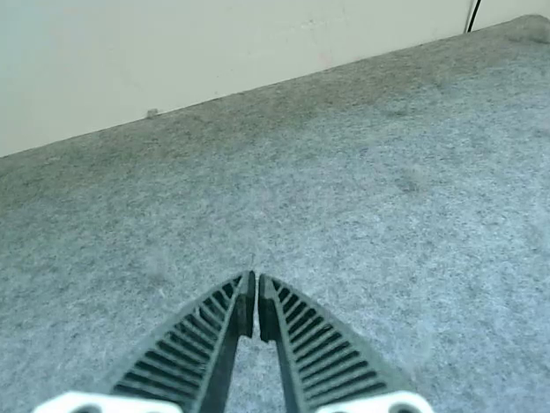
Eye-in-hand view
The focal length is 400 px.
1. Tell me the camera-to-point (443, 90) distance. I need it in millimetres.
roughly 381 mm
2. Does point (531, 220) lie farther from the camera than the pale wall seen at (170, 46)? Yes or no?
no
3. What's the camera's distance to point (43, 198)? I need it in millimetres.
roughly 341 mm
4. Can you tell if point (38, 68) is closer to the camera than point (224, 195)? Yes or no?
no
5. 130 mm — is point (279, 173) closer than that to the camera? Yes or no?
no
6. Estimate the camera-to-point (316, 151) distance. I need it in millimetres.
roughly 336 mm
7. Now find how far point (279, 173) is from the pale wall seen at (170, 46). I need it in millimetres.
roughly 179 mm
